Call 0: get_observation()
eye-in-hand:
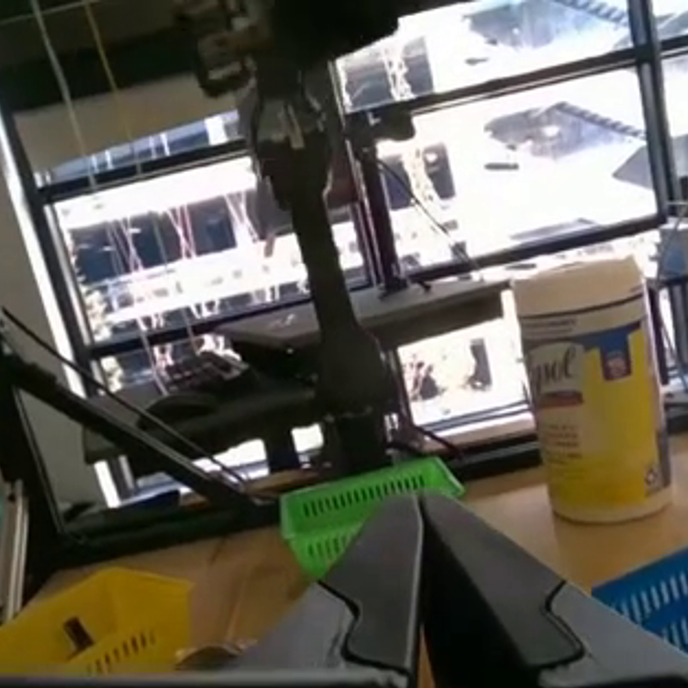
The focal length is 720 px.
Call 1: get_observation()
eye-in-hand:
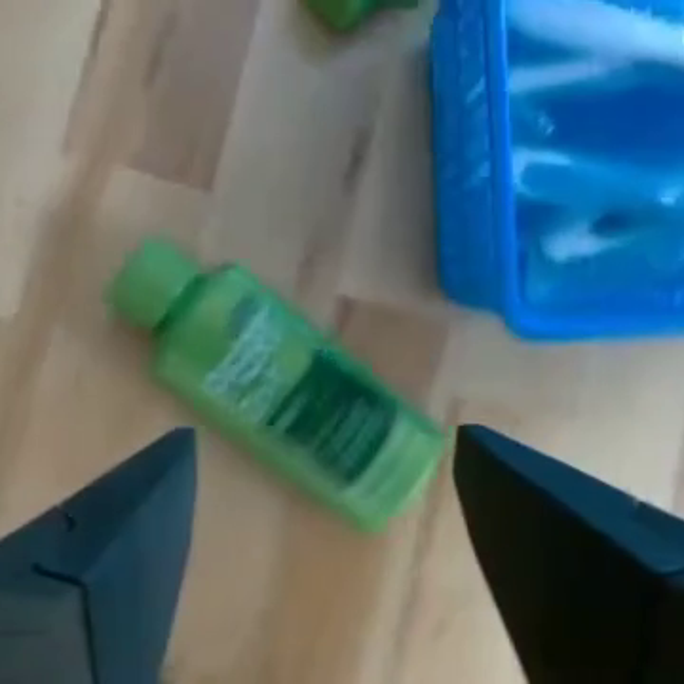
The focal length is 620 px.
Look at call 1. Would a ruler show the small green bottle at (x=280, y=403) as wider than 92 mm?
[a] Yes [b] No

b

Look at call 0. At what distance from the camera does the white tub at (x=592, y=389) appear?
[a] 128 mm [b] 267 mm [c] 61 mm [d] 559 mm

d

